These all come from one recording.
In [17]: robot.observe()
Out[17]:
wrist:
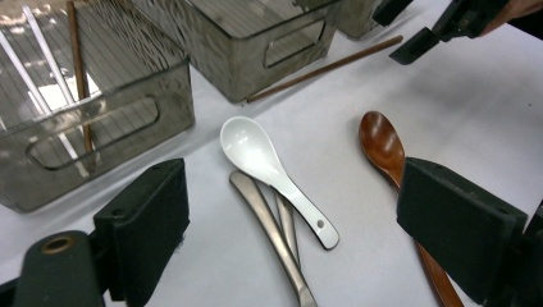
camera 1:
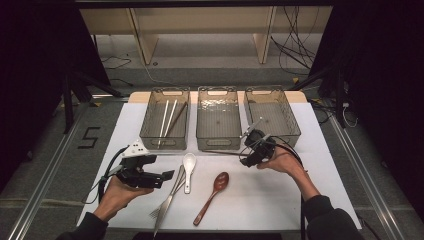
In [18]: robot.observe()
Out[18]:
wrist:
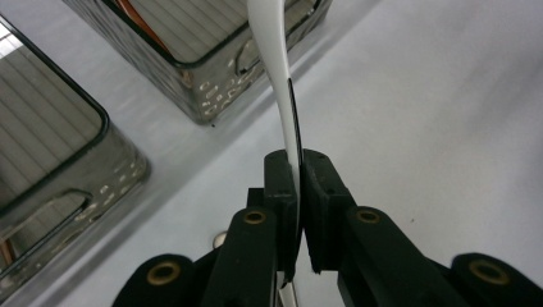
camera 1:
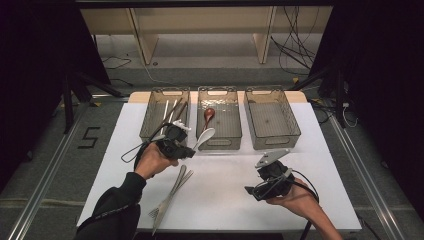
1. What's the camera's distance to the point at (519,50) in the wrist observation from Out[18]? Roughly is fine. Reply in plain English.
Maybe 10 inches.
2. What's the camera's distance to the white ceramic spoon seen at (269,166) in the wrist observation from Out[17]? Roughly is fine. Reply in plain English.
9 inches, roughly.
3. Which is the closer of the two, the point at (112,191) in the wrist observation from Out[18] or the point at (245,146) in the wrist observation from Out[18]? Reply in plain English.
The point at (112,191) in the wrist observation from Out[18], it seems.
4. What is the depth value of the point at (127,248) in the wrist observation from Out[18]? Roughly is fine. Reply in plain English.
The point at (127,248) in the wrist observation from Out[18] sits about 7 inches away.
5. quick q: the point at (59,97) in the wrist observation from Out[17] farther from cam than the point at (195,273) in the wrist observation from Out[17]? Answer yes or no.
yes
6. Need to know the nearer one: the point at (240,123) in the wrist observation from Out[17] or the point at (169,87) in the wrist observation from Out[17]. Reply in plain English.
The point at (169,87) in the wrist observation from Out[17] is closest.
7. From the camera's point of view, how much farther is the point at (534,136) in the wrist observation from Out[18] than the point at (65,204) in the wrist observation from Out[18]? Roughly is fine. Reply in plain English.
4 inches.
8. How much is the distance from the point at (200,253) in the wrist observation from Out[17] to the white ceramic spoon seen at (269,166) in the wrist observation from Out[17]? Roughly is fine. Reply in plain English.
Estimated: 3 inches.
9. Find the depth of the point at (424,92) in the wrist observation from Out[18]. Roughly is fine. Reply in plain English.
9 inches.
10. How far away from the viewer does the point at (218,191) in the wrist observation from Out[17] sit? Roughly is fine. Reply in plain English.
The camera is 9 inches from the point at (218,191) in the wrist observation from Out[17].
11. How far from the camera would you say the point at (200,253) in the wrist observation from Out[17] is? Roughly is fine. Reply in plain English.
About 8 inches from the camera.
